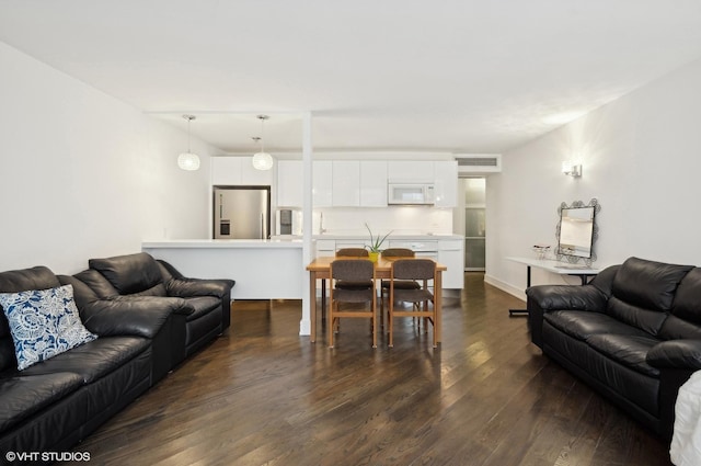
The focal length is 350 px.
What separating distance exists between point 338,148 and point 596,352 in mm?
4889

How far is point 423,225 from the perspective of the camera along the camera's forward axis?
6.69 metres

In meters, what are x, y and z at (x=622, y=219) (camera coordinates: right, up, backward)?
(2.87, 0.14, -3.73)

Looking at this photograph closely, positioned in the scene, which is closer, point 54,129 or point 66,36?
point 66,36

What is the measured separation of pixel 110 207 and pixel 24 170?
99 cm

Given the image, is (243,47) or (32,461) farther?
(243,47)

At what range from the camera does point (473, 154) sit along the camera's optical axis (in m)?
6.69

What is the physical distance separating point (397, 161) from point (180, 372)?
4.72m

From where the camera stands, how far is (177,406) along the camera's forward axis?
8.18ft

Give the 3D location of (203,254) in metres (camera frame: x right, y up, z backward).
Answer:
(-1.87, -0.28, -4.48)

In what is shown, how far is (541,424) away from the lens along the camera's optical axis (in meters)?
2.27

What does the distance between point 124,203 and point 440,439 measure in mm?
3936

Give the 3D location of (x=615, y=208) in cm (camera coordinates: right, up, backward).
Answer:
(289, 26, -385)

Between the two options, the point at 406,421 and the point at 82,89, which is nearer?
the point at 406,421

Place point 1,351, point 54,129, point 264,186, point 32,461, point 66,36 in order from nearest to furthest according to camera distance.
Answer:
point 32,461 → point 1,351 → point 66,36 → point 54,129 → point 264,186

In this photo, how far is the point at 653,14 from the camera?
2.23 m

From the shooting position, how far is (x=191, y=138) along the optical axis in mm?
5492

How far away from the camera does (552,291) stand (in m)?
3.43

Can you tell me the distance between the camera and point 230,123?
187 inches

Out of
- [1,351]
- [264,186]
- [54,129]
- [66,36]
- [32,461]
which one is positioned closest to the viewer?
[32,461]

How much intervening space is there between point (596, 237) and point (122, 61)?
5.16 m

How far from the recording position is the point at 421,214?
6668 millimetres

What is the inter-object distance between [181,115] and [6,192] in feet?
6.84
